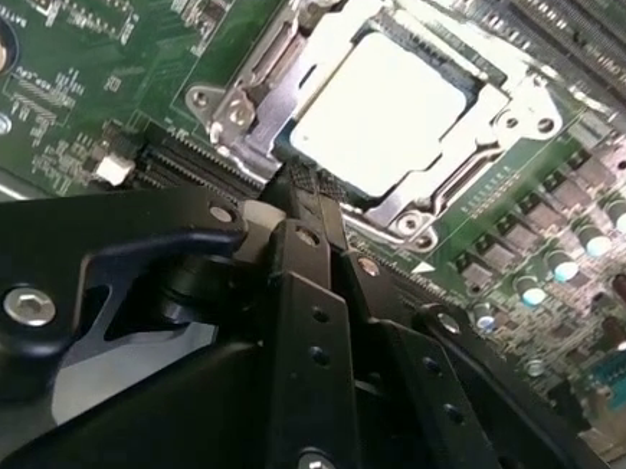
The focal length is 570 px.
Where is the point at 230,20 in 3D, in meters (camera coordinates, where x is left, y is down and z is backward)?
(0.024, -0.063, -0.165)

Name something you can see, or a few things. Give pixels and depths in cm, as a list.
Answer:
- pale silver-beige square cpu (383, 102): 17.2 cm
- green motherboard (78, 17): 16.4 cm

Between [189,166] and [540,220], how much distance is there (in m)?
0.120

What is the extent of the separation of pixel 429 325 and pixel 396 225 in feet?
0.283

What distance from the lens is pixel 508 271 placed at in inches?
8.65

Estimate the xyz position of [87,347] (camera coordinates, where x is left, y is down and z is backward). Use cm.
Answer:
(3.6, 1.8, -8.9)

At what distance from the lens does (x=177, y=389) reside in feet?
0.239

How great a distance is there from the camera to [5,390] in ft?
0.215

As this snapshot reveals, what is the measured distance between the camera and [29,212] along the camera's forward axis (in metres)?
0.082

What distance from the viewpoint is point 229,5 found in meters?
0.163

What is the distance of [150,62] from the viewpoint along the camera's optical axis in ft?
0.564

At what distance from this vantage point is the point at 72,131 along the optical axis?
184mm

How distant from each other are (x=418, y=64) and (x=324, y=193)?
0.048 meters

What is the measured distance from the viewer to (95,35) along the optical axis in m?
0.167

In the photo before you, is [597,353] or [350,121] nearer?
[350,121]

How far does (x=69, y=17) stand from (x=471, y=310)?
176 millimetres

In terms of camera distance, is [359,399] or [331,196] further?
[331,196]

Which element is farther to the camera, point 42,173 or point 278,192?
point 42,173
